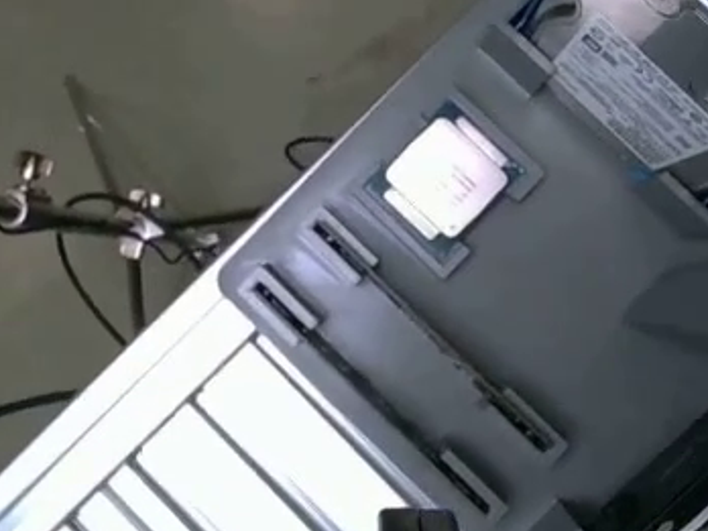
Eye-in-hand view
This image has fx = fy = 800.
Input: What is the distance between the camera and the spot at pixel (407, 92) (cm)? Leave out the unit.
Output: 36.1
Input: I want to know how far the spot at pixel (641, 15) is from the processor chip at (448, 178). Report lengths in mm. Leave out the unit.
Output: 120
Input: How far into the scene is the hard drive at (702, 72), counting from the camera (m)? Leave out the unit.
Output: 0.243
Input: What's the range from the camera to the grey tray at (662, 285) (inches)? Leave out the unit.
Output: 13.6
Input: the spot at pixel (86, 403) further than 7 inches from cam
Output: Yes
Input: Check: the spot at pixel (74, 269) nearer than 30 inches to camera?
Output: No
